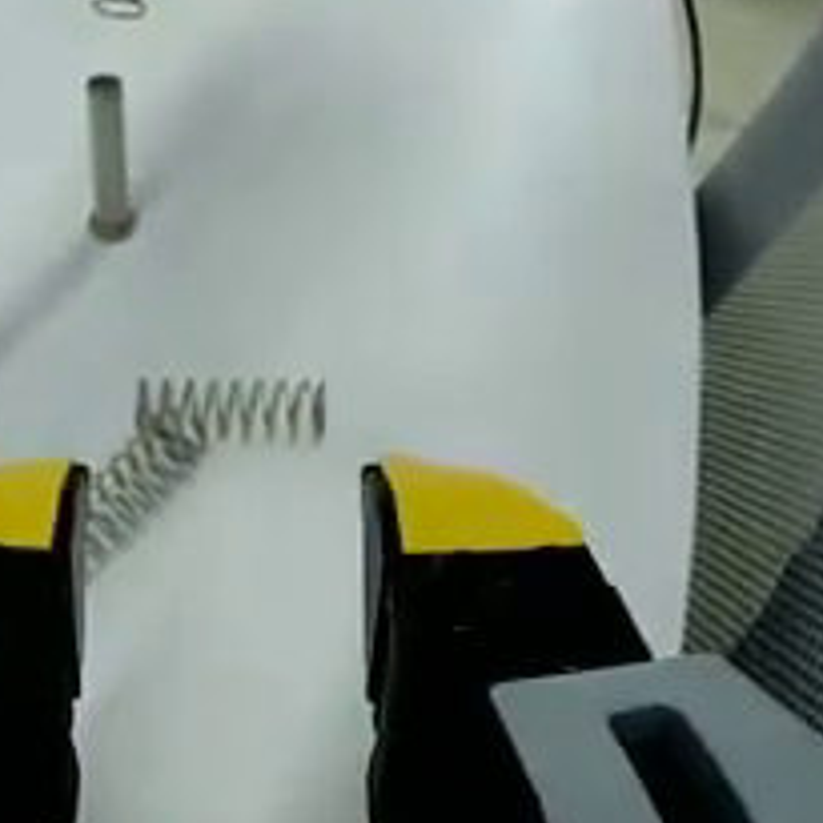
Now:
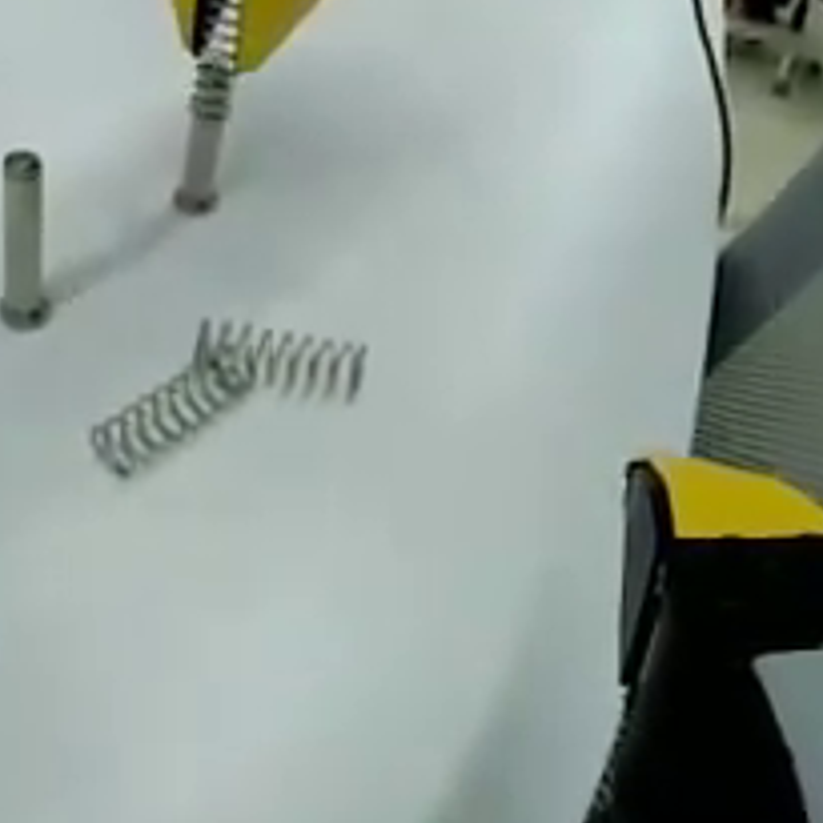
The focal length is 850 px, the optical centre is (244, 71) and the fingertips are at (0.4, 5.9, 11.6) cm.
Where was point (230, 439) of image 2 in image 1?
[188, 517]
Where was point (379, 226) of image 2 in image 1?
[317, 223]
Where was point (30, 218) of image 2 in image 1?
out of view
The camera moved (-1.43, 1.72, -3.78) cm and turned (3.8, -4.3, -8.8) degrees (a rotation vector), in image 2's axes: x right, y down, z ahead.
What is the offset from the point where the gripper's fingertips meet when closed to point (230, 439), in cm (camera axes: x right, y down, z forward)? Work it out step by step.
In image 1: (188, 517)
Lens distortion: too large to triangulate
Depth by eye ≈ 22.5 cm
Right of the camera ≈ -0.4 cm
Down from the camera ≈ 10.4 cm
From the fingertips = (right, down, depth) − fingertips = (-0.4, 10.4, 22.5) − (0.4, 5.9, 11.6) = (-0.8, 4.5, 10.9) cm
Would closing now pinch that exact spot? no
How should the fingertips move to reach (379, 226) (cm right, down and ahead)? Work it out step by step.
In image 1: (317, 223)
Lens distortion: small
Corrected for the turn = (317, 223) rotated by (-3.8, 4.3, 8.8) degrees = (354, 298)
Parallax in y = 298 − 226 = 72 px
Pixels from centre = 298 − 71 = 227 px
Depth = (focal length × move down − pixels from centre × move ahead) ÷ parallax = (850 × 1.72 − 227 × (-3.78)) ÷ 72 = (1462 − (-858.06)) ÷ 72 = 2320.06 ÷ 72 = 32.2 cm
Right of the camera ≈ 5.2 cm
Down from the camera ≈ 6.0 cm
From the fingertips = (right, down, depth) − fingertips = (5.2, 6.0, 32.2) − (0.4, 5.9, 11.6) = (4.8, 0.1, 20.6) cm
Would closing now pinch that exact spot? no
